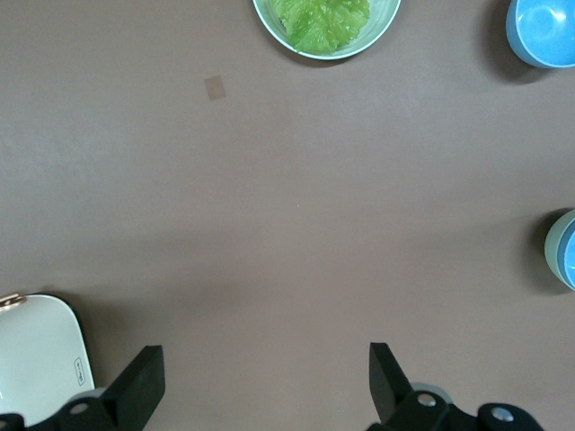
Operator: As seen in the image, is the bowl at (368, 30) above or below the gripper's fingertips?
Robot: above
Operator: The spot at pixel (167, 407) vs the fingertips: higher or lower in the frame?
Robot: lower
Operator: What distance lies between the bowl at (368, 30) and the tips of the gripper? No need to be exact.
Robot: ~43 cm
